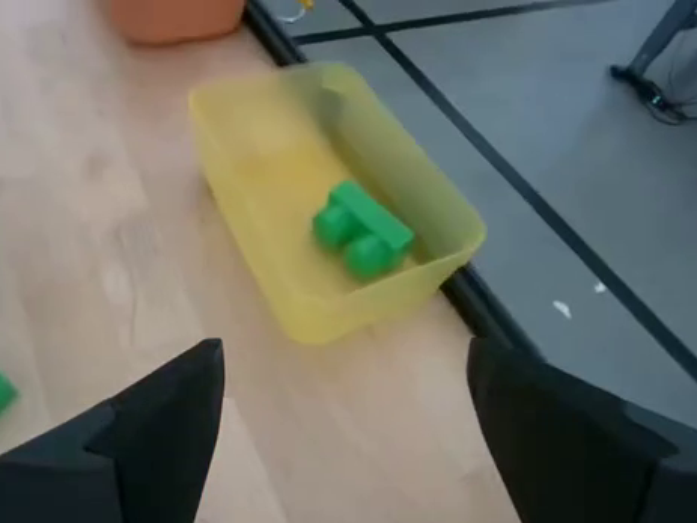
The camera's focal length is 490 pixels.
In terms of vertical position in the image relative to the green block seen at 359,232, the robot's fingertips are further down.
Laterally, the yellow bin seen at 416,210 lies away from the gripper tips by 6.8 centimeters to the right.
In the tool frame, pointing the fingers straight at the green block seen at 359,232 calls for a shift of 3.0 centimeters to the right and 3.2 centimeters down.
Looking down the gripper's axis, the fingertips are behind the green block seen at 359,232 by 21.8 centimeters.
